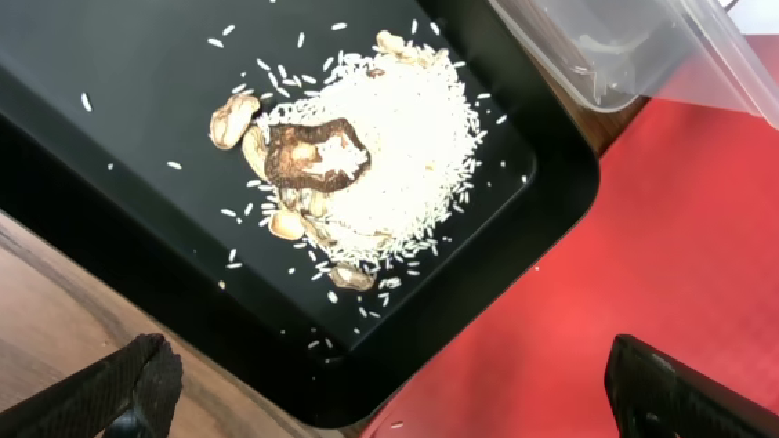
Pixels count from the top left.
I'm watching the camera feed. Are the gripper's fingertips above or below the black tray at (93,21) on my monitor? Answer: below
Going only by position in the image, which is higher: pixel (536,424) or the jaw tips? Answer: the jaw tips
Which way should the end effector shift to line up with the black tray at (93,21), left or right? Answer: left
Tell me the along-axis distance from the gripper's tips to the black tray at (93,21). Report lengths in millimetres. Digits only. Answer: 126
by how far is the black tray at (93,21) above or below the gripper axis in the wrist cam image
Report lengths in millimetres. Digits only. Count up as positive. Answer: 58
